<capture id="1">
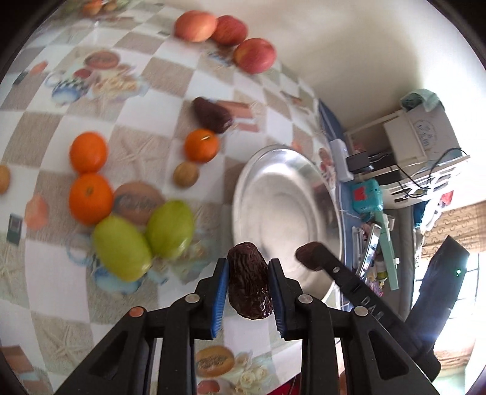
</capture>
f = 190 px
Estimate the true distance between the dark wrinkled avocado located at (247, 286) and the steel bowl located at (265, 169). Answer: 16.8 cm
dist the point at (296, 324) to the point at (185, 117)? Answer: 21.7 cm
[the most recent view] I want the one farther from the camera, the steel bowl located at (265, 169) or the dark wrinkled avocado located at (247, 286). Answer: The steel bowl
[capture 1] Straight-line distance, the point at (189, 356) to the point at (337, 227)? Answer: 31.7 cm
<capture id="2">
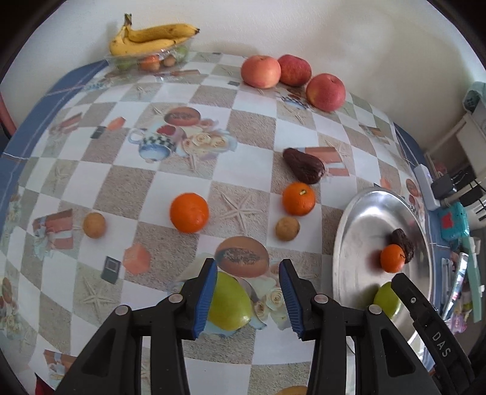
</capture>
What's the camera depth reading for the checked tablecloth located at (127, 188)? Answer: 17.5 cm
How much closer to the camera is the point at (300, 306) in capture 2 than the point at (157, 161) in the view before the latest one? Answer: 9.0 cm
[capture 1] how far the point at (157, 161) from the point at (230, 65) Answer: 23.3 cm
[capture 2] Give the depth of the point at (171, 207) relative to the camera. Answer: 15.1 cm
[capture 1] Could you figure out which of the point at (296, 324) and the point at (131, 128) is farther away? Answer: The point at (131, 128)
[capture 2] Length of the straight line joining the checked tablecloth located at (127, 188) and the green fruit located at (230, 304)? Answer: 16.0 cm
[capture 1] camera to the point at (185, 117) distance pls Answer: 18.6 cm
